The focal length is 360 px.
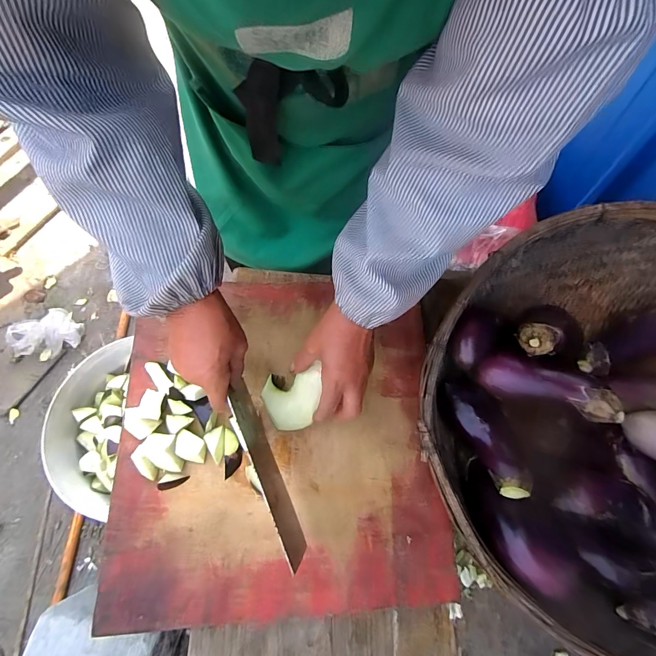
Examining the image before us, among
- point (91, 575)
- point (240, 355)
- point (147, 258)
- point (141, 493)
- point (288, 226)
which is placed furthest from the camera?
point (91, 575)

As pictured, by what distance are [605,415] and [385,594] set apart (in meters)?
0.305

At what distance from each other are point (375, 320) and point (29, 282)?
1294 mm

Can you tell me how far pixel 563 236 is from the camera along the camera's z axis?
0.459 m

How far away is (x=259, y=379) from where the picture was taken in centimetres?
47.0

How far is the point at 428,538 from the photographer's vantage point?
1.395 ft

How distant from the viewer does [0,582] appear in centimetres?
84.7

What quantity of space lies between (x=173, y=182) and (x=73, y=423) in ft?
1.904

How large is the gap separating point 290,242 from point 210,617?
510 millimetres

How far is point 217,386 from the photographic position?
0.344m

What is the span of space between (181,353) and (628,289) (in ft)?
2.032

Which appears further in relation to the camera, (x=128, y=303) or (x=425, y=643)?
(x=425, y=643)

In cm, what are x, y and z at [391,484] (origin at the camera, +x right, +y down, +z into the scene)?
(7.8, 19.2, 44.3)

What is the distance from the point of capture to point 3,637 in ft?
2.670

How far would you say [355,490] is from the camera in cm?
43.6

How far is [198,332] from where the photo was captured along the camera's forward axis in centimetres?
33.7

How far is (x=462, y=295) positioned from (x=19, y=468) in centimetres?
118.5

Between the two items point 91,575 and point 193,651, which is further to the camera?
point 91,575

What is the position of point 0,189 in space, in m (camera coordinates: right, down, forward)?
(-1.174, -0.495, 1.289)

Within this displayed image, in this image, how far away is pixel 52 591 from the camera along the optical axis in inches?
32.96

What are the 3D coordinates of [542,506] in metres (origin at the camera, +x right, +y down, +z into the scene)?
(0.243, 0.202, 0.406)

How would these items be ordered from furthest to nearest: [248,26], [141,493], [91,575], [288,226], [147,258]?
[91,575], [288,226], [141,493], [147,258], [248,26]

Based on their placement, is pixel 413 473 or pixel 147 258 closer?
pixel 147 258
